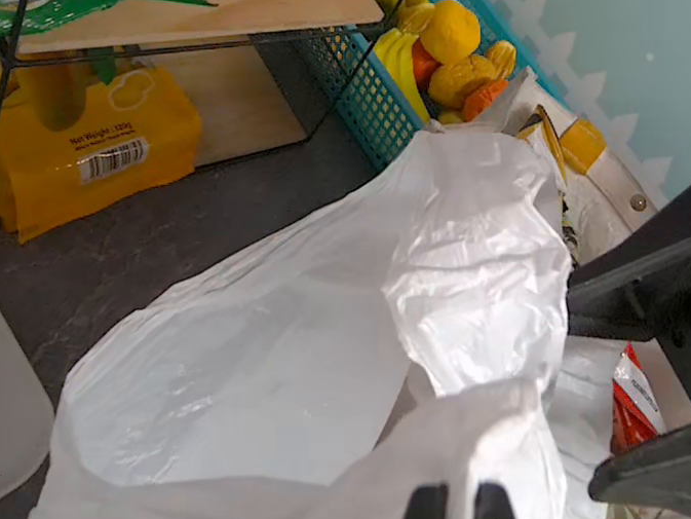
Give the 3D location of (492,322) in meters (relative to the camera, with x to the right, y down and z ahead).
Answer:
(0.038, 0.014, 0.174)

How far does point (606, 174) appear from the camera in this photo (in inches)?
22.10

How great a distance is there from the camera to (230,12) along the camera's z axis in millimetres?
475

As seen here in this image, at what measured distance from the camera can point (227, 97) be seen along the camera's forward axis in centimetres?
65.1

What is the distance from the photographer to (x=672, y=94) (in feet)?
2.33

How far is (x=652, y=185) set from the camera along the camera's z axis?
29.79 inches

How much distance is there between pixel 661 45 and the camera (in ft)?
2.30

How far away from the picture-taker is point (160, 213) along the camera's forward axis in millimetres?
578

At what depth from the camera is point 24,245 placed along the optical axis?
516mm

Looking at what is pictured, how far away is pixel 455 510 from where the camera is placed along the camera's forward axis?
9.4 cm
